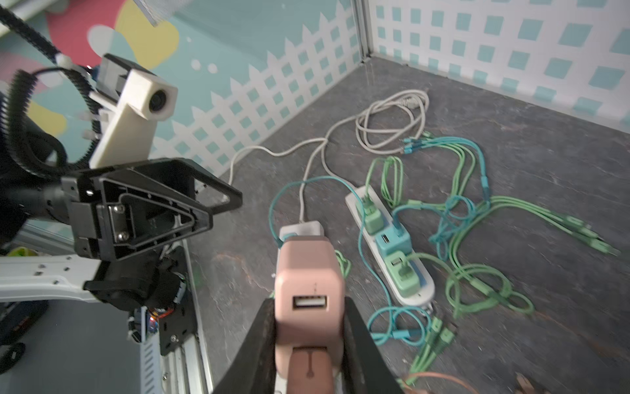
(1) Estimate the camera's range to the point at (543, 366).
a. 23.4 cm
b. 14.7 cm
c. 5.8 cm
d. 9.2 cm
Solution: a
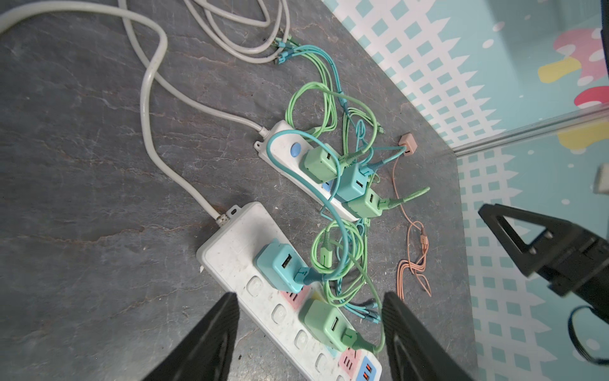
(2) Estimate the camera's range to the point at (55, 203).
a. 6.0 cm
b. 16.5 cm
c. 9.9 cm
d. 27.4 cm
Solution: b
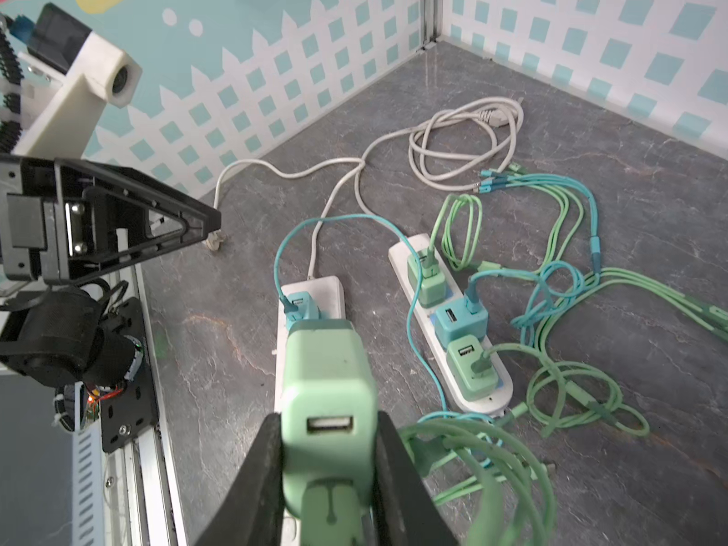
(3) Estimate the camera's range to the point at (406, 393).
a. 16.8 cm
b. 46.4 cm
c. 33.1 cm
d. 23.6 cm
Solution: c
